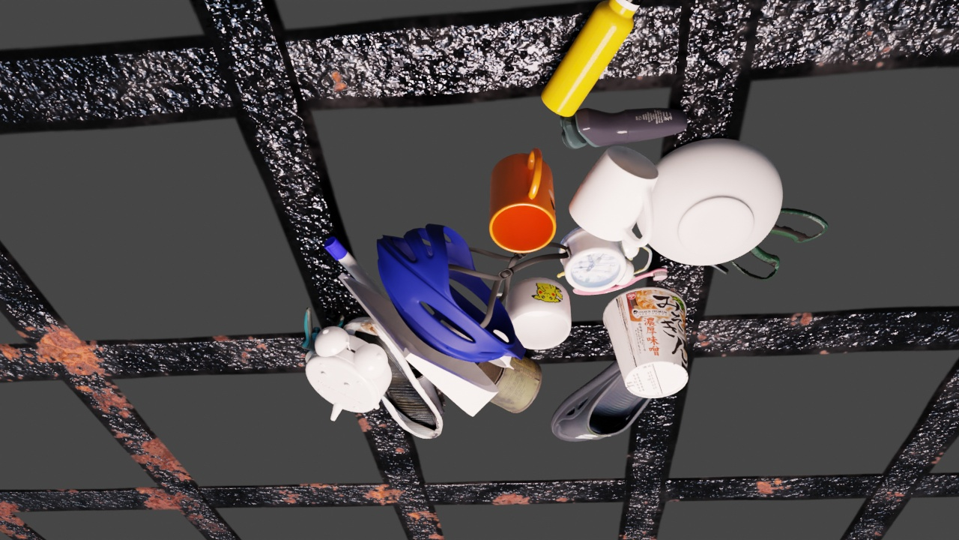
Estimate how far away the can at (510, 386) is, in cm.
109.0
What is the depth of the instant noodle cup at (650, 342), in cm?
99.6
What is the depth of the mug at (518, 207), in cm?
81.6
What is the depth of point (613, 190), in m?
0.774
